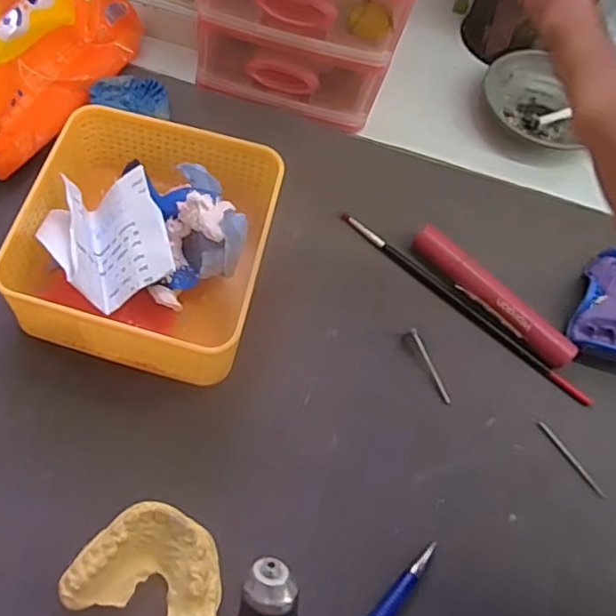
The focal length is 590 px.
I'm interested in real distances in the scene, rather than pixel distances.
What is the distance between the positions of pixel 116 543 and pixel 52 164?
199 millimetres

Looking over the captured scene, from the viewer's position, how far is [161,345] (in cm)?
31.9

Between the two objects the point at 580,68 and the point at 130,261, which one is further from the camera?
the point at 130,261

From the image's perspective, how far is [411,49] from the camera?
461mm

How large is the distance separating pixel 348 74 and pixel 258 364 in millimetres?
232

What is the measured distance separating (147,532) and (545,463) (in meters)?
0.214

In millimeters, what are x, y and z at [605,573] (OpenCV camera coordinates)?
(139, 127, 347)

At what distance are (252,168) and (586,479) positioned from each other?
0.246m

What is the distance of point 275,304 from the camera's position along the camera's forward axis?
36.5 centimetres

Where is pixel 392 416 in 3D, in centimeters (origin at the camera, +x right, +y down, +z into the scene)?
(4.1, 5.7, 35.4)

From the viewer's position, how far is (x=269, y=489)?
12.96 inches

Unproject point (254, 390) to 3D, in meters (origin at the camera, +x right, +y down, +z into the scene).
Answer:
(-0.034, 0.045, 0.343)

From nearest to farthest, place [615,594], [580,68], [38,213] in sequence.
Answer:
[580,68], [38,213], [615,594]

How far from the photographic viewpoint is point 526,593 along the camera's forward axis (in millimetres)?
335

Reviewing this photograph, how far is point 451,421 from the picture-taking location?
0.361m

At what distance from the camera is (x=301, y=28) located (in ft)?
1.199

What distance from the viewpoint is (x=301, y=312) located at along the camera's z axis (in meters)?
0.366

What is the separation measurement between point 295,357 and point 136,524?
125mm

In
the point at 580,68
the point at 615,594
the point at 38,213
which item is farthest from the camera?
the point at 615,594

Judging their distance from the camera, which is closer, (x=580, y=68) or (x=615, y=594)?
(x=580, y=68)

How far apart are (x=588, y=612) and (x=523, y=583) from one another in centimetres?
3.1

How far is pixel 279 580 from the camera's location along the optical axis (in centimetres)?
18.0

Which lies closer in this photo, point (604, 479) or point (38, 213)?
point (38, 213)
